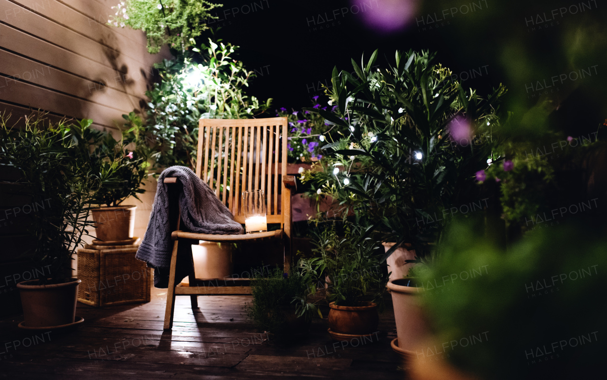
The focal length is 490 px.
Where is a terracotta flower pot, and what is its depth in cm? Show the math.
Position in the image: (407, 315)
Edge pixels: (401, 279), (413, 355)
Apparent span = √((413 − 401)² + (355 − 279)²) = 77 px
True span ≈ 28.1 cm
Depth = focal length × true span / apparent span = 490 × 28.1 / 77 = 178.8 cm
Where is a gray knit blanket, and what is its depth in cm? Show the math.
Position in the image: (192, 218)
Edge pixels: (154, 285), (206, 184)
Apparent span = √((206 − 154)² + (285 − 184)²) = 114 px
True span ≈ 57.8 cm
Depth = focal length × true span / apparent span = 490 × 57.8 / 114 = 248.4 cm
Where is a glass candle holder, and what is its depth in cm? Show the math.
Position in the image: (254, 212)
Edge pixels: (252, 190), (257, 231)
Apparent span = √((257 − 252)² + (231 − 190)²) = 41 px
True span ≈ 21.6 cm
Depth = focal length × true span / apparent span = 490 × 21.6 / 41 = 258.1 cm
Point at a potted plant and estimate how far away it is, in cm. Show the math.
Position in the image: (404, 147)
Edge pixels: (393, 276), (417, 52)
Apparent span = √((417 − 393)² + (276 − 52)²) = 225 px
True span ≈ 84.5 cm
Depth = focal length × true span / apparent span = 490 × 84.5 / 225 = 184.0 cm
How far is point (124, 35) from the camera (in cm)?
381.2
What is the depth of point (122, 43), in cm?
377.8
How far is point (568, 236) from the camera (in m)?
0.759
